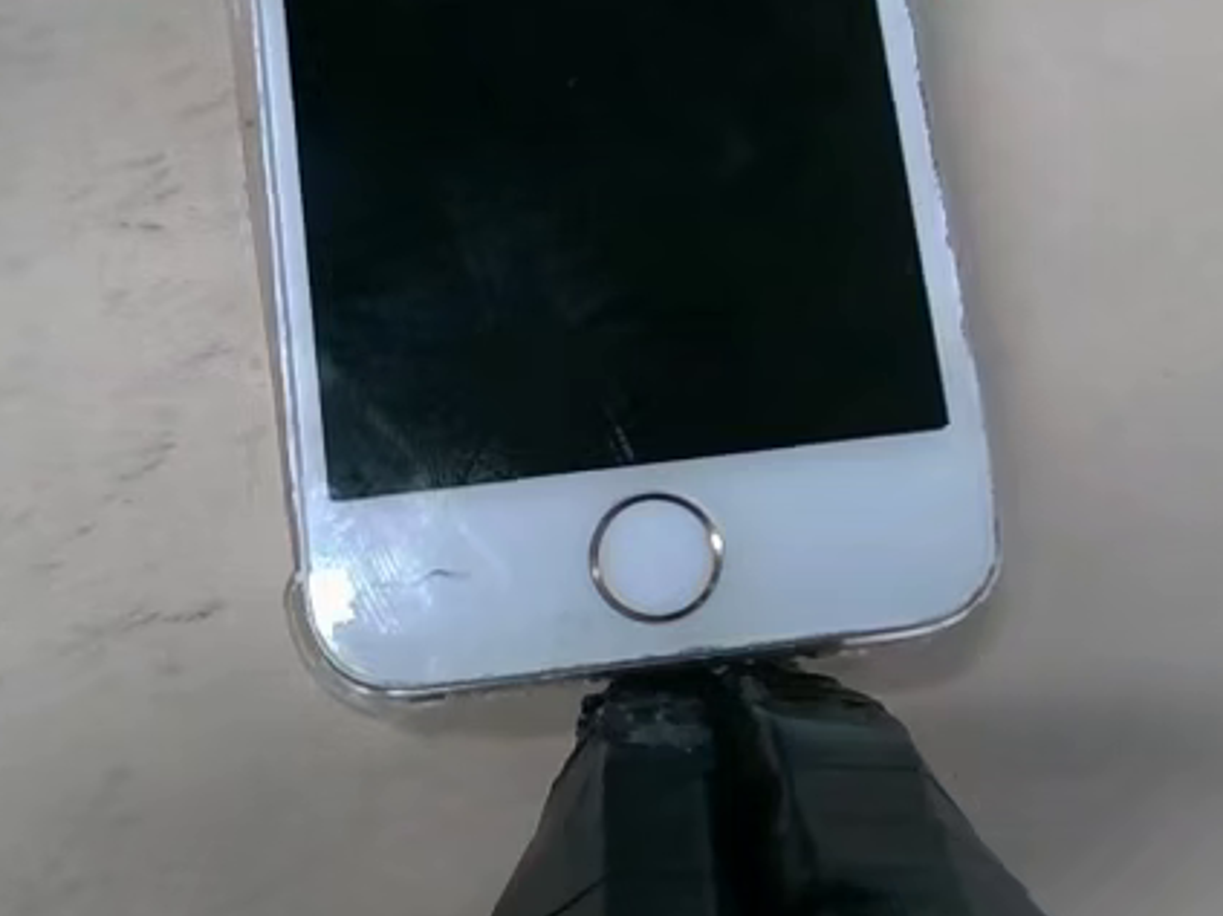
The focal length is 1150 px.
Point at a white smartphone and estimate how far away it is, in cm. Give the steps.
Pixel: (625, 385)
Edges: (271, 311), (950, 247)
Apparent size = √((950 − 271)² + (311 − 247)²) = 682 px
True size ≈ 5.8 cm
Distance from the camera = focal length × true size / apparent size = 1150 × 5.8 / 682 = 9.8 cm
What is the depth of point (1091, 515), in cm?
10.5
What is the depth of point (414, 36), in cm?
9.8
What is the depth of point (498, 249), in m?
0.096
